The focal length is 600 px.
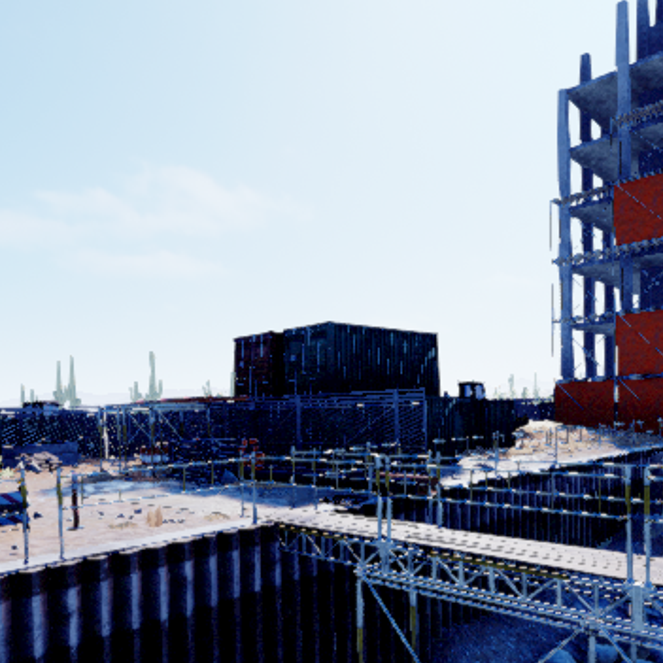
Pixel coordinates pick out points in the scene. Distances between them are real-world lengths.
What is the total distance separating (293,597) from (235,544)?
1.95 meters

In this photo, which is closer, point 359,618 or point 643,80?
point 359,618

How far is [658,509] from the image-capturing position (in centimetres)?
2558

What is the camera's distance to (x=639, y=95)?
44490 mm

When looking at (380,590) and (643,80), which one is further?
(643,80)

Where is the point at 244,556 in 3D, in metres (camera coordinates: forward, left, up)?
(11.03, 1.65, -4.34)

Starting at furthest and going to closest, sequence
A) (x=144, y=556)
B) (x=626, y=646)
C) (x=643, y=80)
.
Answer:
(x=643, y=80), (x=626, y=646), (x=144, y=556)

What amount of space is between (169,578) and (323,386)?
11.4 m

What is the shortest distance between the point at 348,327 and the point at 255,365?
4328mm

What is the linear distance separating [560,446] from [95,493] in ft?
69.3

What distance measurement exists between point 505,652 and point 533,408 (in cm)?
3426

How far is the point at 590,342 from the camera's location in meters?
44.7

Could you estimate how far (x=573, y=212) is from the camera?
143 feet

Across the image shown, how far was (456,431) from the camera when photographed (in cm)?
2278

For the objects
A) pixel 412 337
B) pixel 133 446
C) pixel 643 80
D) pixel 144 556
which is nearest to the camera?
pixel 144 556

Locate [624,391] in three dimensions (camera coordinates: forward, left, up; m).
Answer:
(36.96, -18.16, -3.97)

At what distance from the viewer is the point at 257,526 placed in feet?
37.2

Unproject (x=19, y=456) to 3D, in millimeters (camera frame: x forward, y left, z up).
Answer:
(26371, 13738, -5669)

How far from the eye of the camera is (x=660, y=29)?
4422 centimetres

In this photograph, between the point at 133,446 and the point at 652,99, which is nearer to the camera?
the point at 133,446

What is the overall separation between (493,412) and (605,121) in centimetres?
3102

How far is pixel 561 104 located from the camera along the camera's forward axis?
145 feet

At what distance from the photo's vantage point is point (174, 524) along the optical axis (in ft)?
38.2
